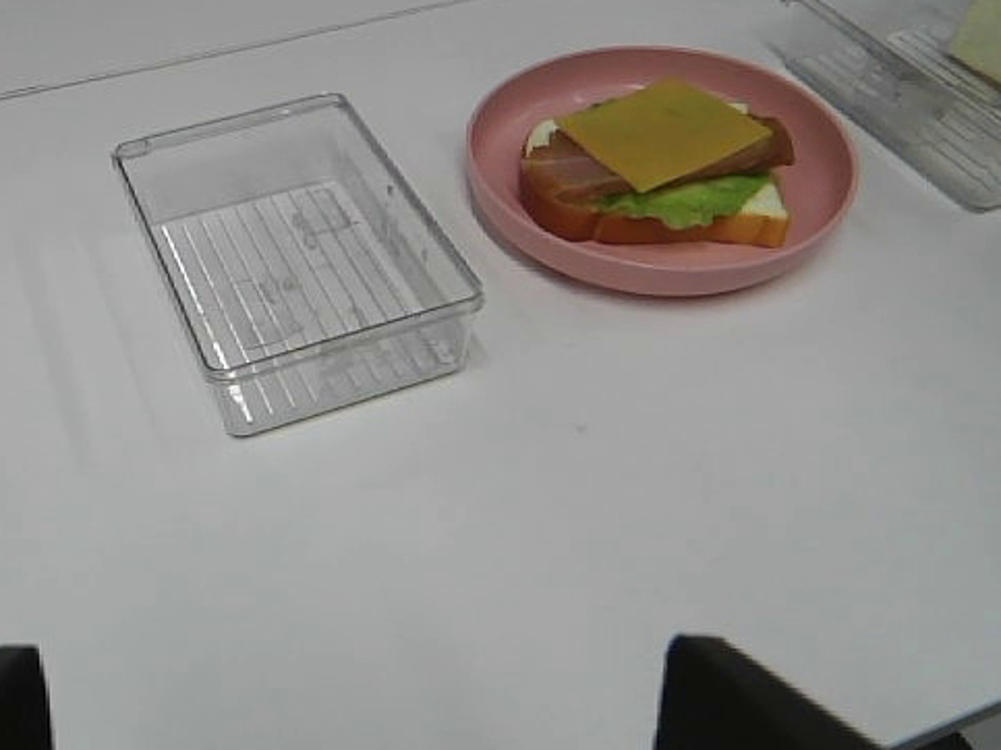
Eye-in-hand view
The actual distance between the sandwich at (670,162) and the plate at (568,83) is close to 4.8 inches.
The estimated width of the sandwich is 5.6 inches.
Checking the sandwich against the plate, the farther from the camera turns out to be the plate.
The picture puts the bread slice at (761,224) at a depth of 21.0 inches.
